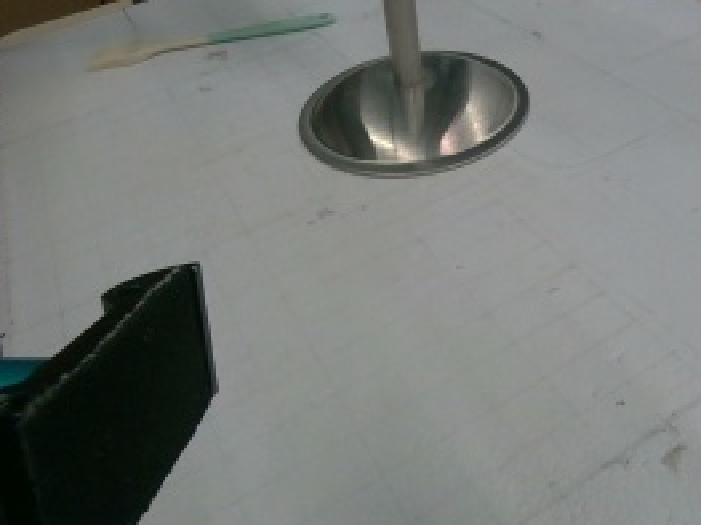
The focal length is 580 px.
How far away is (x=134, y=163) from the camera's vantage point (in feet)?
1.249

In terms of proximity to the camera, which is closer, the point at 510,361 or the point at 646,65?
the point at 510,361

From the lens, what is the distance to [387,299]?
256 mm

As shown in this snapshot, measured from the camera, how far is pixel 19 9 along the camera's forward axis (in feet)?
5.047

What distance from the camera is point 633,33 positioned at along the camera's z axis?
1.275ft

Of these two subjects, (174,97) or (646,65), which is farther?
(174,97)

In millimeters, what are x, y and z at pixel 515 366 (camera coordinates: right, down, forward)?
(64, 40, 218)

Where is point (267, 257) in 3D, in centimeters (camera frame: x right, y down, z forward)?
(-4.0, -0.3, 29.3)

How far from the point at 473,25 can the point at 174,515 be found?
1.284 feet

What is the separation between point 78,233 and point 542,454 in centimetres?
27.2

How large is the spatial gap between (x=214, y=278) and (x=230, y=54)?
0.843 feet

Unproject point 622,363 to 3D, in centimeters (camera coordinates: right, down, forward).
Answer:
(10.3, 3.8, 20.8)

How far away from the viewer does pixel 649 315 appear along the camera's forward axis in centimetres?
22.1

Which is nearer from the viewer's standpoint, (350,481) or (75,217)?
(350,481)

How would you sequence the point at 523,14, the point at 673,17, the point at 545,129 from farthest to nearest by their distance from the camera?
the point at 523,14 > the point at 673,17 > the point at 545,129

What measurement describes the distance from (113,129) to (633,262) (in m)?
0.348

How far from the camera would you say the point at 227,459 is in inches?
8.54

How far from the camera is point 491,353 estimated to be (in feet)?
0.738

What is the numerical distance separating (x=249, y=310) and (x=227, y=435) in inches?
2.47

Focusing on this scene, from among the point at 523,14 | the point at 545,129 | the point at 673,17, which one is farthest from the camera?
the point at 523,14

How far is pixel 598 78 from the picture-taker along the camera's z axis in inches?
14.00

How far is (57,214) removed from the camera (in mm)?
355

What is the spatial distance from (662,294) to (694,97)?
0.543ft
